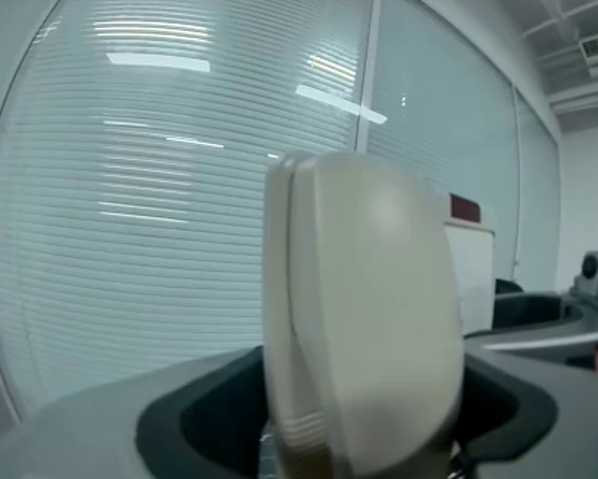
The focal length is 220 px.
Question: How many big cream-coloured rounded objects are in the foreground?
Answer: Just one

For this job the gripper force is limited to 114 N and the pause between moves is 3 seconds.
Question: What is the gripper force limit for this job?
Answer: The gripper force is limited to 114 N.

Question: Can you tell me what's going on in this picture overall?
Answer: A smooth, cream-coloured rounded object fills the middle of the view, with grey and black parts around its base. Behind it are a white item with a dark red top and tall glass panels with horizontal blinds. Bright ceiling lights reflect in the glass.

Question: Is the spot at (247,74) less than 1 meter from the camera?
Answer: Yes

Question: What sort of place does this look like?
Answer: It looks like an indoor room, such as an office or lab, with tall glass panels and blinds.

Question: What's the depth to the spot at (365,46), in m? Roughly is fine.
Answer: 0.66 meters

